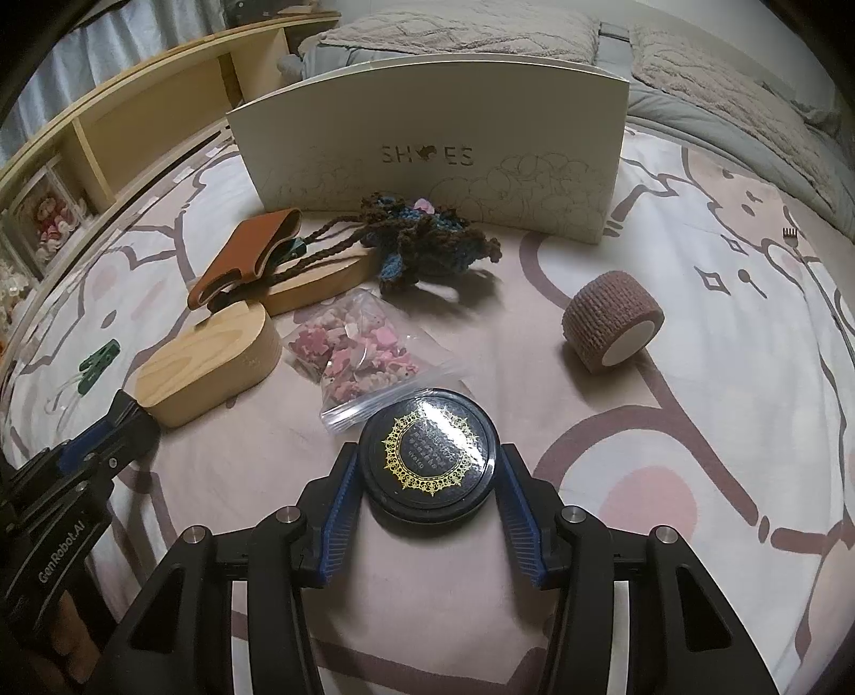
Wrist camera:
Quick one: the round black tin located at x=428, y=449 narrower than 7.4 cm?
A) Yes B) No
A

To place the round black tin located at x=428, y=449 at the brown leather pouch located at x=241, y=261, which direction across the image would it travel, left or right?
A) right B) left
B

If the brown tape roll located at x=613, y=317 marks the destination, how far should the round black tin located at x=428, y=449 travel left/right, up/down and forward/back as the camera sees it?
A) 7 cm right; 4 cm up; 1 cm forward B) 7 cm left; 4 cm down; 1 cm forward C) 7 cm left; 4 cm up; 1 cm forward D) 7 cm right; 4 cm down; 1 cm forward
A

To get the round black tin located at x=428, y=449 to the brown leather pouch located at x=241, y=261, which way does it have to go in the frame: down or up?
A) up B) down
A

